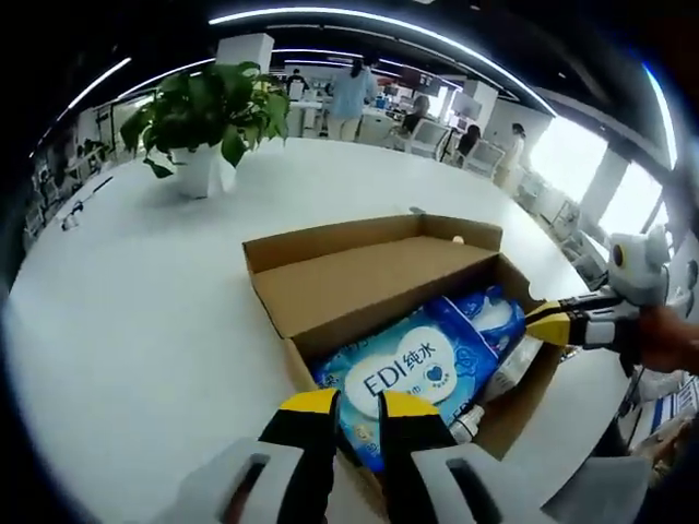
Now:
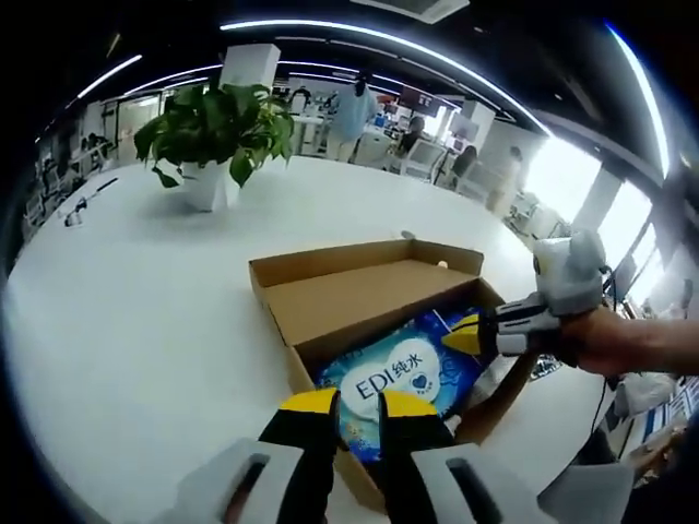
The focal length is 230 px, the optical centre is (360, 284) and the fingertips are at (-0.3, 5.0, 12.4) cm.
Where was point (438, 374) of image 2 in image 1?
[453, 365]
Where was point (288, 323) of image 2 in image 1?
[284, 312]
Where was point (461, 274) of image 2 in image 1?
[479, 250]
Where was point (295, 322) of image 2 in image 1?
[291, 311]
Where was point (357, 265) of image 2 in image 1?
[363, 243]
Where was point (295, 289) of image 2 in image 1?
[291, 273]
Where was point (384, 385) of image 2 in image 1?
[396, 380]
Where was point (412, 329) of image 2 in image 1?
[421, 315]
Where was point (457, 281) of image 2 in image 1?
[475, 257]
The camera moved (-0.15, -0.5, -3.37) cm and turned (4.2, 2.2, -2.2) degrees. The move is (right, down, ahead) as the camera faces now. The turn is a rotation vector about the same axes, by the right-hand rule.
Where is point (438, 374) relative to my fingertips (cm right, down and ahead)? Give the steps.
In image 1: (453, 365)
Lens distortion: too large to triangulate
Depth by eye ~ 22.2 cm
Right of the camera ~ 8.3 cm
Down from the camera ~ 9.6 cm
Offset = (right, down, depth) - fingertips = (8.3, 9.6, 22.2) - (-0.3, 5.0, 12.4) = (8.6, 4.6, 9.8) cm
If I closed now, would that point be between the fingertips? no
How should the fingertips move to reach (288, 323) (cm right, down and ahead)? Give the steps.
In image 1: (284, 312)
Lens distortion: small
Corrected for the turn = (284, 312) rotated by (-4.2, -2.2, 2.2) degrees = (272, 327)
Parallax in x = 272 - 288 = -16 px
Pixels from centre = 272 - 360 = -88 px
Depth = (focal length * move right - pixels from centre * move ahead) / parallax = (230 * (-0.15) - (-88) * (-3.37)) / (-16) = (-34.5 - 296.56) / (-16) = -331.06 / (-16) = 20.7 cm
Right of the camera ~ -6.7 cm
Down from the camera ~ 3.7 cm
Offset = (right, down, depth) - fingertips = (-6.7, 3.7, 20.7) - (-0.3, 5.0, 12.4) = (-6.4, -1.3, 8.3) cm
If I closed now, would that point be between the fingertips? no
